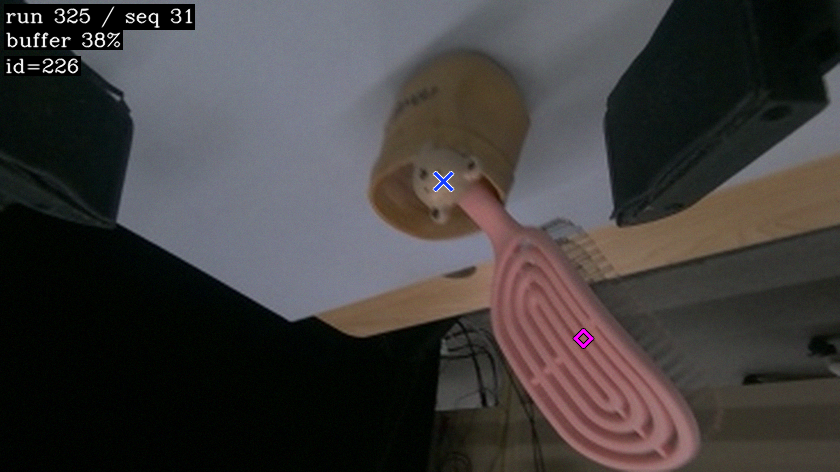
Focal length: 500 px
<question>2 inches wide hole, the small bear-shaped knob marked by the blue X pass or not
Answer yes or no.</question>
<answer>Yes</answer>
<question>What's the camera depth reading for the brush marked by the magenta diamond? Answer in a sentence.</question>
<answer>In this image, the depth of the brush marked by the magenta diamond is roughly 8.0 inches.</answer>
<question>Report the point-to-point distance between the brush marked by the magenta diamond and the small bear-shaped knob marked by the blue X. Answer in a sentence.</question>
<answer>The vector from the brush marked by the magenta diamond to the small bear-shaped knob marked by the blue X has a length of 3.5 inches.</answer>
